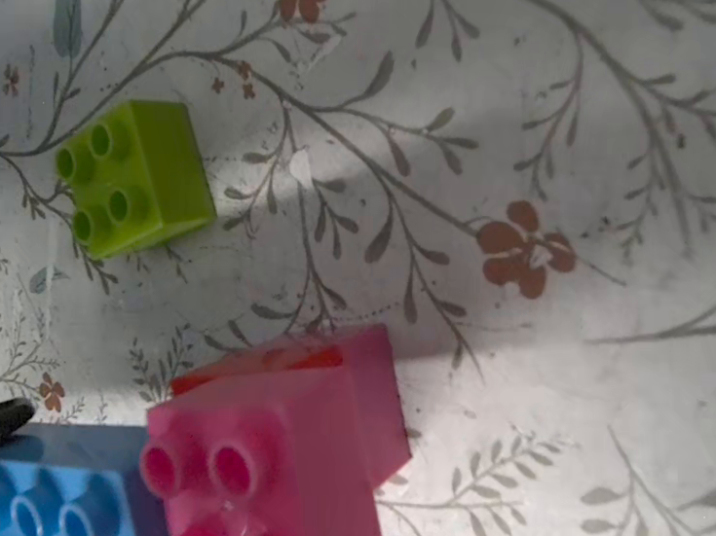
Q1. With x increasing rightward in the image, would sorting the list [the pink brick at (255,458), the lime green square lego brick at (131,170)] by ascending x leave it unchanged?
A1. no

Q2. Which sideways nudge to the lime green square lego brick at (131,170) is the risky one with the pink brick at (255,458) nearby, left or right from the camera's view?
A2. right

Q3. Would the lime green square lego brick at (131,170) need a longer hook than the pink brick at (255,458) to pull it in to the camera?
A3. yes

